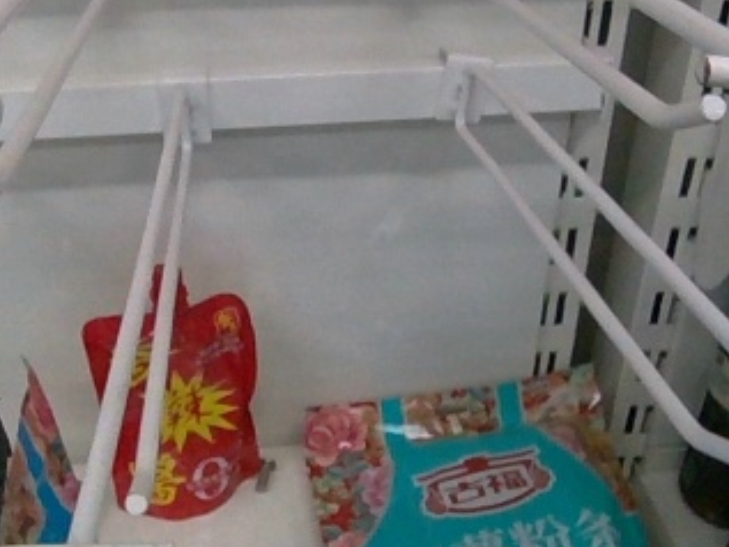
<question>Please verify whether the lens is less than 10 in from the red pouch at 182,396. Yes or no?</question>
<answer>no</answer>
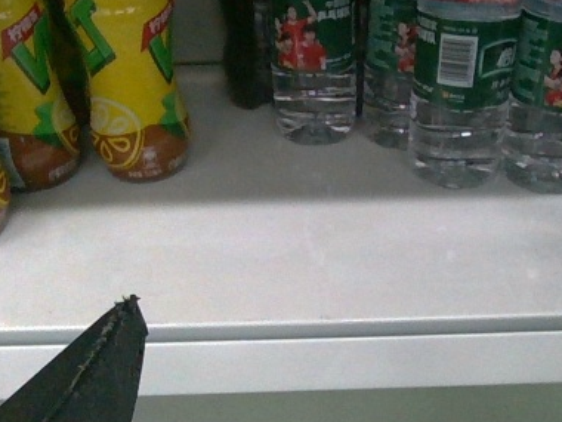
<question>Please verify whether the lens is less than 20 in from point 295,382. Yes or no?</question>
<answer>yes</answer>
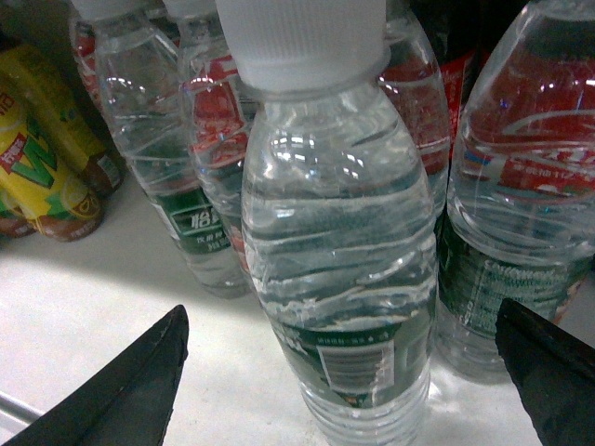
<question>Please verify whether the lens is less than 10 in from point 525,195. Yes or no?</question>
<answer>yes</answer>
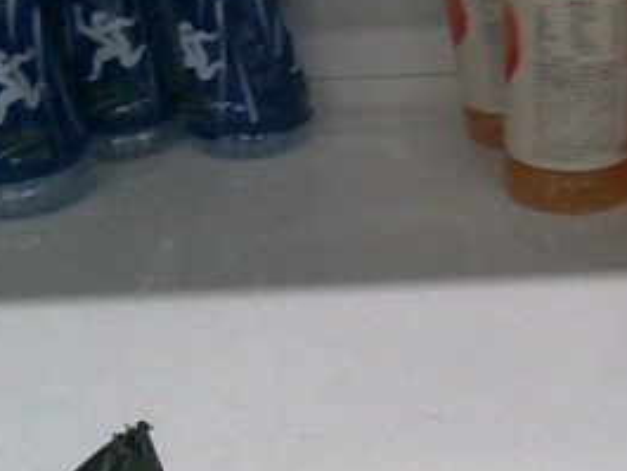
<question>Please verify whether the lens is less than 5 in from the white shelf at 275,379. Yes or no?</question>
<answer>no</answer>
